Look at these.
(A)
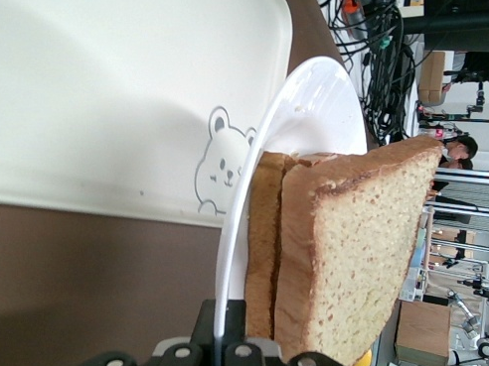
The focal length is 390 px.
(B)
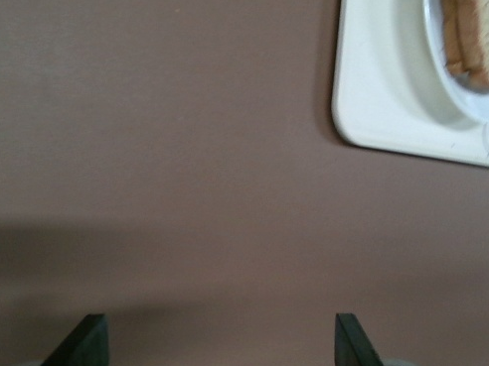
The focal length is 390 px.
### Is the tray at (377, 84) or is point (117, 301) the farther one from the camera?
The tray at (377, 84) is farther.

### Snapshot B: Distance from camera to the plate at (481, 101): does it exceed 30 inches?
Nope

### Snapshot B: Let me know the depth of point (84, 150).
Looks like 8.7 inches.

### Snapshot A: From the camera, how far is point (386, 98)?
I'd say 40.7 inches.

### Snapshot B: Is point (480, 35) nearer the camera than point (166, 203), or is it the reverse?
Should be point (166, 203).

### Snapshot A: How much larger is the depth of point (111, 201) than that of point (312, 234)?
3.7 inches more distance.

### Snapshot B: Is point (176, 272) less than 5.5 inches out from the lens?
Nope

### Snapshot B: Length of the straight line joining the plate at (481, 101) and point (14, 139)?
It comes to 17.6 inches.

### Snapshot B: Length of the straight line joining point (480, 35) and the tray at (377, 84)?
The distance is about 4.7 inches.

